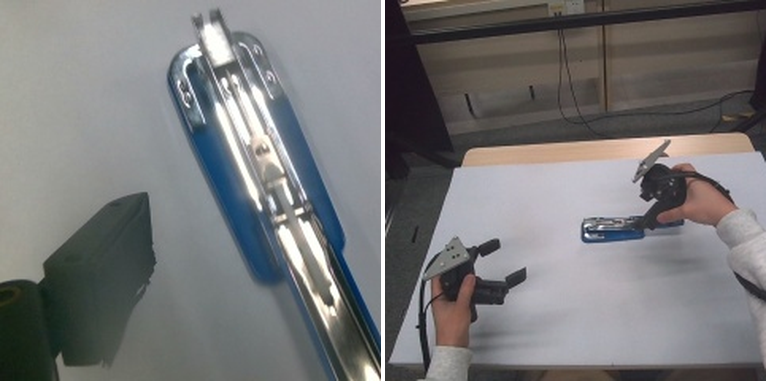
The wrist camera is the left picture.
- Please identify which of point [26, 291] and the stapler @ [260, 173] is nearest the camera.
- point [26, 291]
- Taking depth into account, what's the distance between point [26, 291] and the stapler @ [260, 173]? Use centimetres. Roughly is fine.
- 10 cm
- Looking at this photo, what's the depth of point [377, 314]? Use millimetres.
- 152 mm
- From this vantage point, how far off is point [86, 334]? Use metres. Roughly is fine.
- 0.07 m
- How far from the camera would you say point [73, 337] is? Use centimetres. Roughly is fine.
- 7 cm
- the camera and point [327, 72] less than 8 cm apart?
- no
